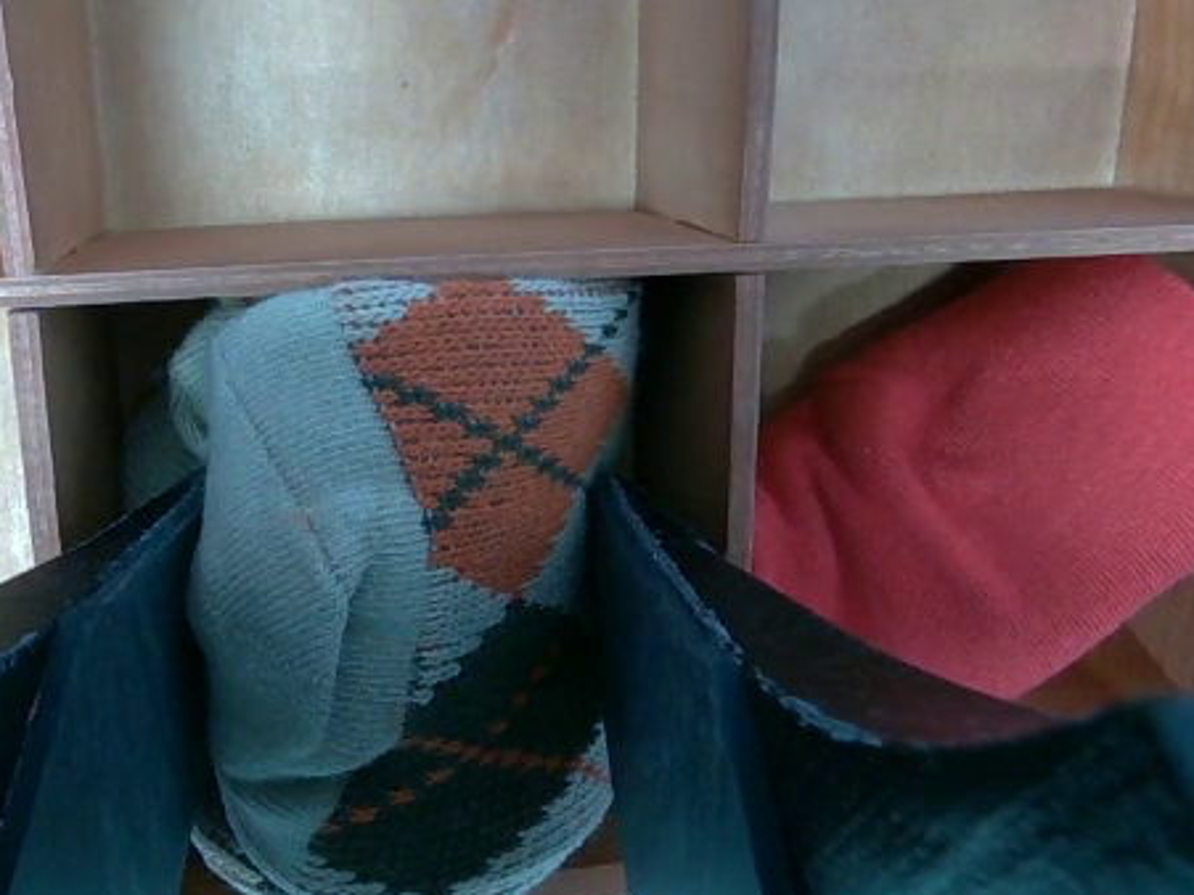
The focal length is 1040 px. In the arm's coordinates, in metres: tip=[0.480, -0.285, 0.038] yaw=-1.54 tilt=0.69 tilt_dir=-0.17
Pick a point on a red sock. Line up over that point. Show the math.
Red sock: at (991, 485)
Where the gripper would land: (413, 490)
Gap right in the picture ≈ 0.079 m
Gap up in the picture ≈ 0.003 m
Picture right, in the arm's axes = (cos(yaw), sin(yaw)) = (cos(-1.54), sin(-1.54)) = (0.031, -1.000)
Picture up, in the arm's axes = (-sin(yaw), cos(yaw)) = (1.000, 0.031)
Move = gap right * picture right + gap up * picture up = 0.079 * (0.031, -1.000) + 0.003 * (1.000, 0.031) = (0.005, -0.079) m
New position = tip + move = (0.480, -0.285) + (0.005, -0.079) = (0.485, -0.364) m
Length of the move = sqrt(0.005^2 + (-0.079)^2) = 0.079 m
Lined up before the move (within 0.02 m)? 0.079 >= 0.02, so no
